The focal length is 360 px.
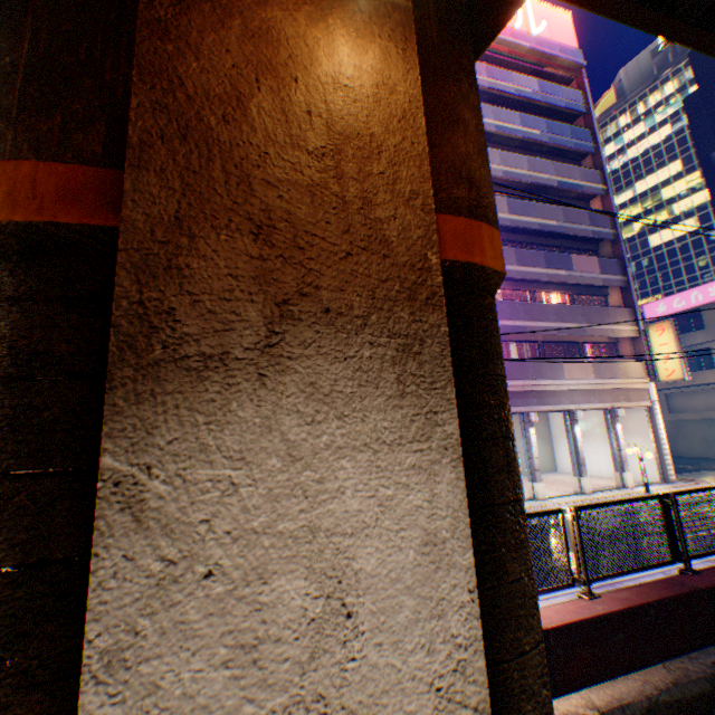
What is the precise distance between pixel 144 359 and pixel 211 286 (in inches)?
15.9

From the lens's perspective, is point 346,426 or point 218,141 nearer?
point 346,426

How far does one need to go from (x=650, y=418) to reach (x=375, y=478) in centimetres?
2538

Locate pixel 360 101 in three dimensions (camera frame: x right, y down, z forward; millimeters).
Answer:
(16, -1446, 2016)

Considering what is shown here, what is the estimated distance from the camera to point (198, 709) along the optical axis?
1240mm

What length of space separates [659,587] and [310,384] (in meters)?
7.38

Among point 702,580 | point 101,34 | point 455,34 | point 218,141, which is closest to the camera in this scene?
point 218,141

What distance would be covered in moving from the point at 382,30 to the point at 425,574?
3.01m

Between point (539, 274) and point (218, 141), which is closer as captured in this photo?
point (218, 141)

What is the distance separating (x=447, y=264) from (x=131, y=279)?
179 cm

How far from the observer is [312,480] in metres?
1.51

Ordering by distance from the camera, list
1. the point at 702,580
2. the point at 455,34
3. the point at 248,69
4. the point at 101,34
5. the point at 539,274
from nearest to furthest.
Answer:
the point at 248,69 < the point at 101,34 < the point at 455,34 < the point at 702,580 < the point at 539,274

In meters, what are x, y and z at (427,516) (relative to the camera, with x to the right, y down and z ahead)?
(0.32, 0.72, 1.62)

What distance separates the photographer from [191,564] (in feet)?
4.34

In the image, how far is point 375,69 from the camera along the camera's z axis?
210cm

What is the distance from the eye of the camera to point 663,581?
5871mm

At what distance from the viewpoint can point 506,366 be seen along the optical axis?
59.0ft

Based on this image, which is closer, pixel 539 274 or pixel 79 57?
pixel 79 57

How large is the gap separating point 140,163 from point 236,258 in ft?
1.92

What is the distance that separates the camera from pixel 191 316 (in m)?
1.51

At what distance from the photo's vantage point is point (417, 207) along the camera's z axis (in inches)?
77.7

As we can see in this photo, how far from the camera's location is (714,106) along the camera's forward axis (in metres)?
48.5

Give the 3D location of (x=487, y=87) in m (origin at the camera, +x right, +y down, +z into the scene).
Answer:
(8.01, -16.60, 22.00)
